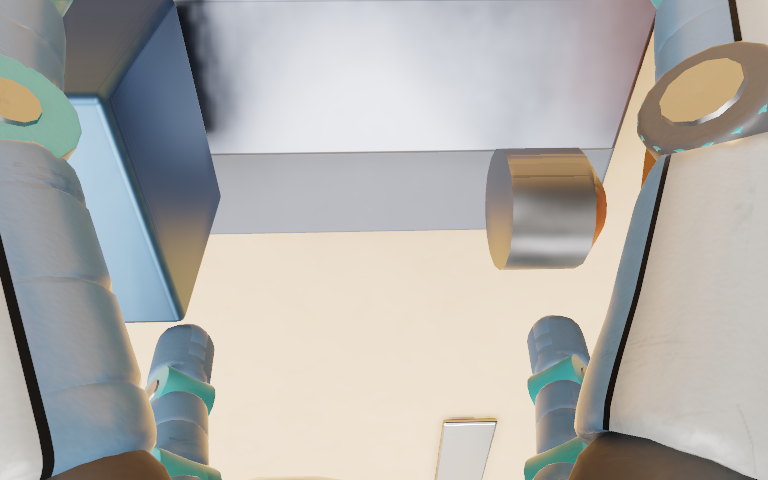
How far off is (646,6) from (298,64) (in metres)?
0.096

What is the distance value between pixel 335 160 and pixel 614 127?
3.70 inches

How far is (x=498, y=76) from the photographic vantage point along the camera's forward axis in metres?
0.163

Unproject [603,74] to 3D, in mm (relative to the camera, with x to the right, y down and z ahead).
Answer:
(64, -48, 164)

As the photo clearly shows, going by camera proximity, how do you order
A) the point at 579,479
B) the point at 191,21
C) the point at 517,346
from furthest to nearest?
the point at 517,346 > the point at 191,21 > the point at 579,479

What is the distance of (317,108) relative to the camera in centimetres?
16.8

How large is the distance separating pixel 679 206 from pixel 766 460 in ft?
0.076

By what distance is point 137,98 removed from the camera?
0.356ft

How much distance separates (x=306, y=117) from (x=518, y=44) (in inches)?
2.55

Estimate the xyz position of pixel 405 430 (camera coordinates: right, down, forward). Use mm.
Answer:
(16, 140, 414)

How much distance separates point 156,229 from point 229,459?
0.368m

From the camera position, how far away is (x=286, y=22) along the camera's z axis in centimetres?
15.1

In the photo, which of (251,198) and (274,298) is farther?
(274,298)

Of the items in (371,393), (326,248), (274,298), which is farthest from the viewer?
(371,393)

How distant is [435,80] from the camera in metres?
0.163

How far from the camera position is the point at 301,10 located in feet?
0.488

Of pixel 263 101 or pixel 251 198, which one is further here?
pixel 251 198

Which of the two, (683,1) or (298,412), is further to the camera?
(298,412)

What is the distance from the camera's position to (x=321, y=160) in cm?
20.3

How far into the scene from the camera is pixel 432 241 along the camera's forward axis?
0.288 m

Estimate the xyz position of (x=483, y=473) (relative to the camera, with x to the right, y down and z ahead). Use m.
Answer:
(0.081, 0.189, 0.454)

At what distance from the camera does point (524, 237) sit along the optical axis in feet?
0.357

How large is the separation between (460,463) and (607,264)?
0.724 ft
